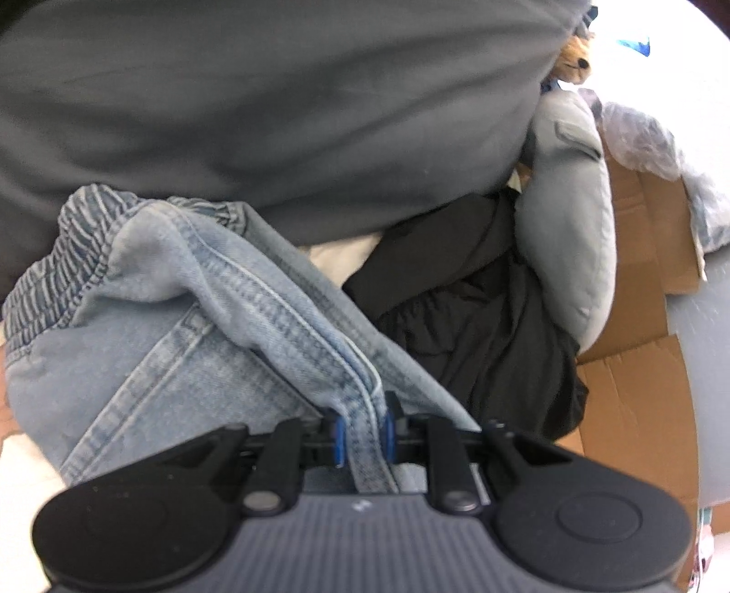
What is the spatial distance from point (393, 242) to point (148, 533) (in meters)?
0.228

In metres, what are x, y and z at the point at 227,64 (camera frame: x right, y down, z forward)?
(-0.061, -0.114, 0.112)

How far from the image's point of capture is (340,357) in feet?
0.415

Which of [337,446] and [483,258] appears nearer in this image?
[337,446]

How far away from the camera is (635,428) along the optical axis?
15.35 inches

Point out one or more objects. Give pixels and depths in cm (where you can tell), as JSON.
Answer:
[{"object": "large dark grey cushion", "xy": [274, 101], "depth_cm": 14.0}, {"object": "jeans", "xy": [192, 329]}, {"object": "elastic waistband", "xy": [55, 269]}]

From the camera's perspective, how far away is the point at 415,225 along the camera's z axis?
9.54 inches

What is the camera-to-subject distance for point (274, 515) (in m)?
0.056

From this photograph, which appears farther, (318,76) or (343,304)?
(343,304)

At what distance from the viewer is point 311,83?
0.139 metres

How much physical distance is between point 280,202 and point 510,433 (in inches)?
7.27

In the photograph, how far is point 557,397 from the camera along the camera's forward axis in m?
0.258

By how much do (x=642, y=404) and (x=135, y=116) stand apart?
0.659 metres

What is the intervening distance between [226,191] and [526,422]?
0.287 m

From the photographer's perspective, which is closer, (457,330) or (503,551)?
(503,551)

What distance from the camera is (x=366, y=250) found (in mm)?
251

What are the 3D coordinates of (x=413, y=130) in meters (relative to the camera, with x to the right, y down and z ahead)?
(0.031, -0.113, 0.183)

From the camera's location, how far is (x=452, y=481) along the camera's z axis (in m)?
0.066
